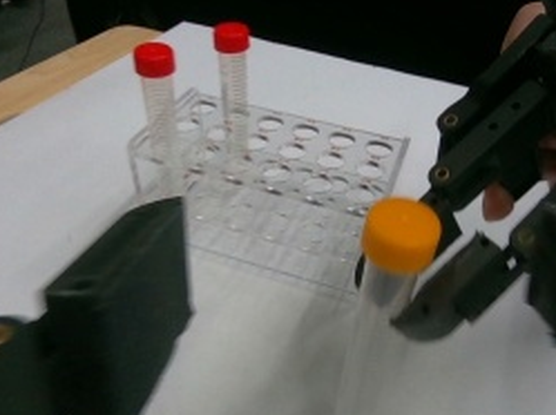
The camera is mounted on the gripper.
[INFO] estimated width of the orange cap at (403, 224) (metres): 0.02
[INFO] foreground pick, the orange cap at (403, 224) vs the red cap at (155, 65): orange cap
